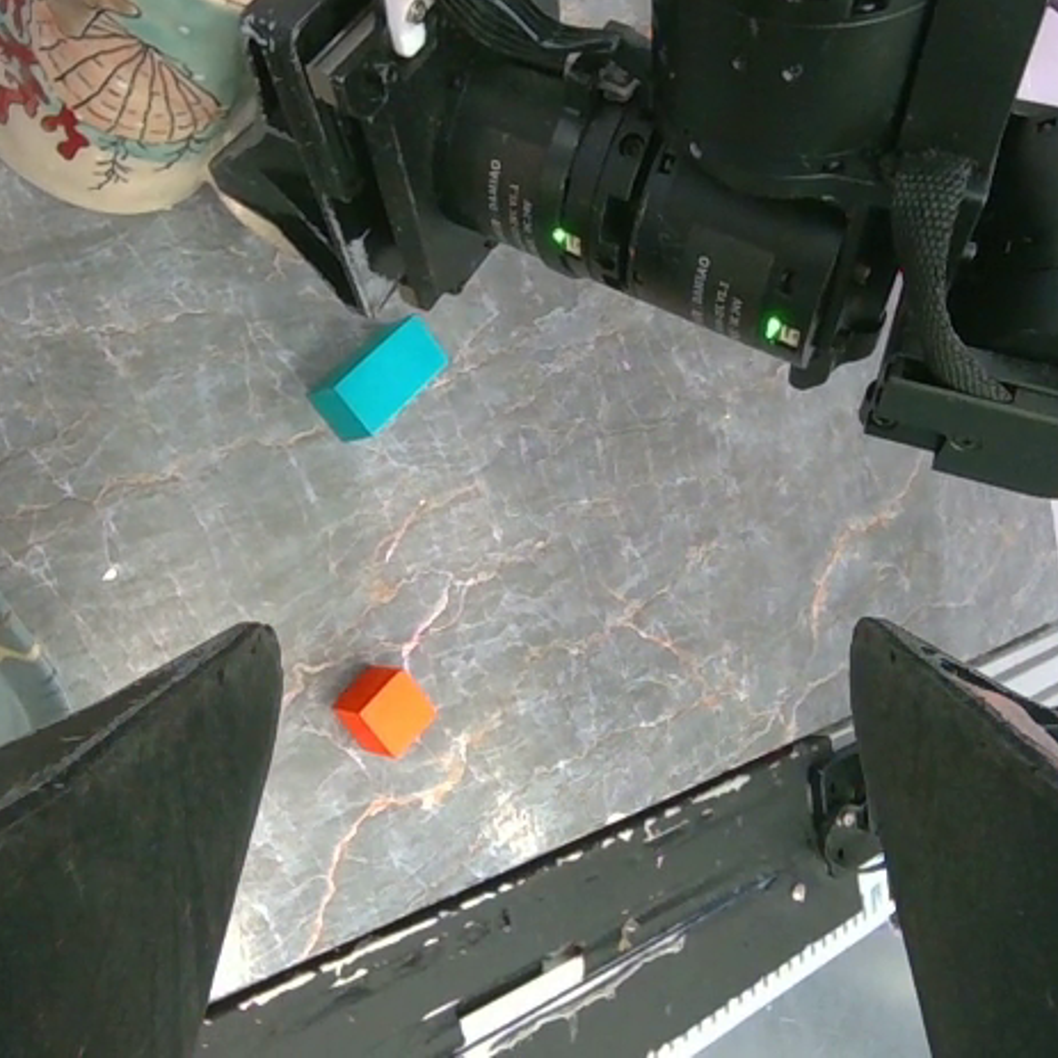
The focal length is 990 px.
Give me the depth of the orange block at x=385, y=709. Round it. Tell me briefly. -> I'd estimate 15 inches.
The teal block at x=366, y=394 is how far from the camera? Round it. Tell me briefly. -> 15 inches from the camera.
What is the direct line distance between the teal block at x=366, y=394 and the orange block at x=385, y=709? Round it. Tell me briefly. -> 5 inches or so.
